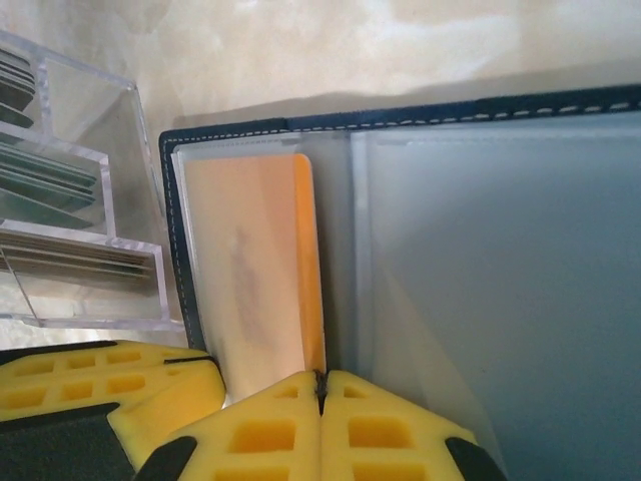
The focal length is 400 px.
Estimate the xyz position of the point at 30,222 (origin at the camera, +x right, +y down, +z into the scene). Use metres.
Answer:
(-0.090, -0.007, 0.120)

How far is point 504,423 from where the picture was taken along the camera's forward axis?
0.229ft

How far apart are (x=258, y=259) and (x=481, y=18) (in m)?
0.069

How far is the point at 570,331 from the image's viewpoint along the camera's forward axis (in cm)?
6.0

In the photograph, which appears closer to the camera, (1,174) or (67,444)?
(67,444)

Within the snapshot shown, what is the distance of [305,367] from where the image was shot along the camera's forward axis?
0.093m

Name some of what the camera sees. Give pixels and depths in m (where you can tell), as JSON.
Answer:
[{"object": "clear stepped box", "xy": [90, 130]}, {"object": "orange card", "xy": [255, 271], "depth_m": 0.102}]

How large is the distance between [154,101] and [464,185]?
0.116 meters

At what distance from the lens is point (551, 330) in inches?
2.45

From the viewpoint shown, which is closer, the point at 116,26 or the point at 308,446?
the point at 308,446

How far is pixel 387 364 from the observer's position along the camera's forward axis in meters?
0.085

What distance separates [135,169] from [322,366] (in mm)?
107

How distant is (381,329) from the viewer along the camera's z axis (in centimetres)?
8.5

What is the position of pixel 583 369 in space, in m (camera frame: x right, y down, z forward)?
(0.041, 0.019, 0.060)

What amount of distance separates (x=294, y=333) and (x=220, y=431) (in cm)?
3.4

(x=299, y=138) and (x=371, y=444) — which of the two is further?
(x=299, y=138)

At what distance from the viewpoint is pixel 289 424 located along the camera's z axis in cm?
7.0

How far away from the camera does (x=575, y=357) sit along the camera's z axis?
0.199 ft
